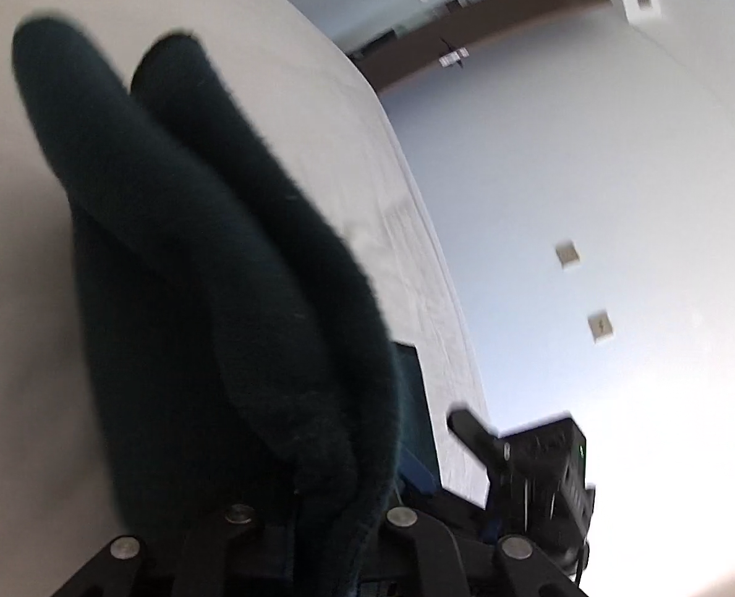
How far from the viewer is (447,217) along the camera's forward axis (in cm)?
174.5

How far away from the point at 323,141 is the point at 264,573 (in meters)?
0.58

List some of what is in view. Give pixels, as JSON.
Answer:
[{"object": "dark green knit garment", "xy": [209, 312]}]

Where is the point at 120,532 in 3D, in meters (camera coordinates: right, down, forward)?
(-0.106, 0.101, 0.116)

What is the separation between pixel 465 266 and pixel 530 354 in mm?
479

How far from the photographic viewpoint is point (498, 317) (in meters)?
1.50

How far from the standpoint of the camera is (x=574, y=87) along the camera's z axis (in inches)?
61.13

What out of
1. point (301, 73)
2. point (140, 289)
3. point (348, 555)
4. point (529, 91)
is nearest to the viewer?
point (348, 555)

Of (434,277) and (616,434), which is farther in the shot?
(616,434)

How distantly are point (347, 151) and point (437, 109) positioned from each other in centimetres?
157.9

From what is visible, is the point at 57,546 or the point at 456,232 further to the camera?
the point at 456,232

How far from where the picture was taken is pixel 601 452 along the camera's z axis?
1.15 metres

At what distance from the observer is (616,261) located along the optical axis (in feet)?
4.25

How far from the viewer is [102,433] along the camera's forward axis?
0.13 m

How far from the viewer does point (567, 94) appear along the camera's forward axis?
1566 mm

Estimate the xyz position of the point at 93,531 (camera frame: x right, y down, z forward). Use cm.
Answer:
(-11.4, 9.6, 10.6)

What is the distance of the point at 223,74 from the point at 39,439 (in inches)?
17.23

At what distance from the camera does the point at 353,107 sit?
2.809 feet
